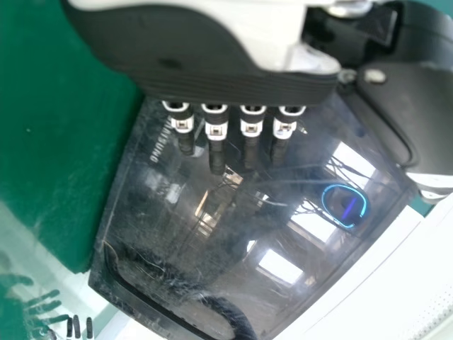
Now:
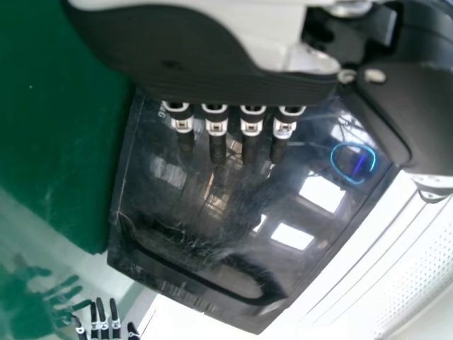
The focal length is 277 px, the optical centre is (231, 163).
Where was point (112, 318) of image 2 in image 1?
[87, 336]
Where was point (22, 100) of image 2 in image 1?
[18, 143]
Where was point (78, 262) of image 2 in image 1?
[61, 277]
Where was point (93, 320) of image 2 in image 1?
[68, 335]
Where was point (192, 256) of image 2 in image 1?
[169, 292]
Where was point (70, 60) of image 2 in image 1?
[68, 105]
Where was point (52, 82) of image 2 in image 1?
[49, 125]
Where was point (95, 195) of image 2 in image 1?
[84, 223]
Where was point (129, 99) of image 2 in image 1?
[126, 137]
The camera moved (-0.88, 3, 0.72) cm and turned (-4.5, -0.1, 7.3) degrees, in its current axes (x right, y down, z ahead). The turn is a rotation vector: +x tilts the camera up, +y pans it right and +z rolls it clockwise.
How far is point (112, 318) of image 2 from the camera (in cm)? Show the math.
In image 1: (87, 336)
Lens distortion: too large to triangulate
Depth by eye ~ 35.3 cm
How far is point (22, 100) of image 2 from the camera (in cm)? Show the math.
In image 1: (18, 143)
Lens distortion: too large to triangulate
Depth by eye ~ 13.2 cm
